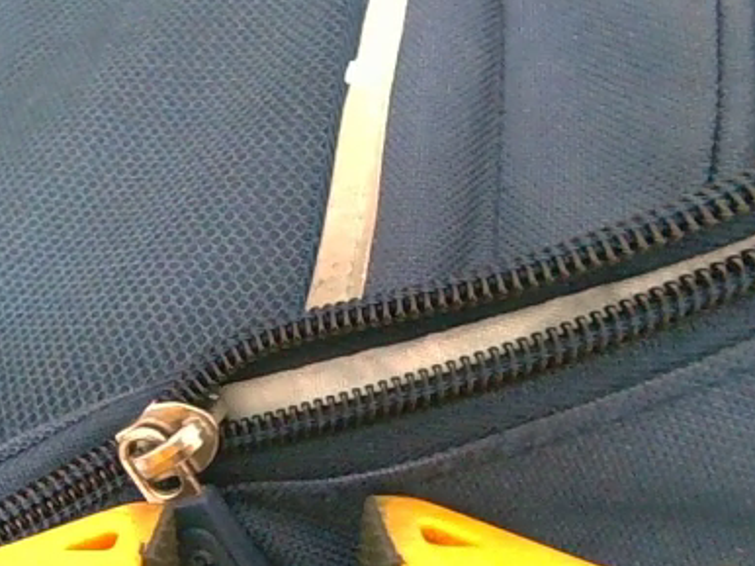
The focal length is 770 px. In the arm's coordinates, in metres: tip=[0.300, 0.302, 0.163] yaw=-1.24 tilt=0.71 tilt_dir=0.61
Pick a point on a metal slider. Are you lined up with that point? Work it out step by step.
Metal slider: at (169, 449)
Spot straight below the gripper: (276, 534)
Gap right in the picture ≈ -0.010 m
Gap up in the picture ≈ 0.011 m
Picture right, in the arm's axes = (cos(yaw), sin(yaw)) = (cos(-1.24), sin(-1.24)) = (0.325, -0.946)
Picture up, in the arm's axes = (-sin(yaw), cos(yaw)) = (0.946, 0.325)
Move = gap right * picture right + gap up * picture up = -0.010 * (0.325, -0.946) + 0.011 * (0.946, 0.325) = (0.007, 0.013) m
Target = tip + move = (0.300, 0.302) + (0.007, 0.013) = (0.307, 0.315) m
Length of the move = sqrt(0.007^2 + 0.013^2) = 0.015 m
Lined up (within 0.02 m)? 0.015 < 0.02, so yes
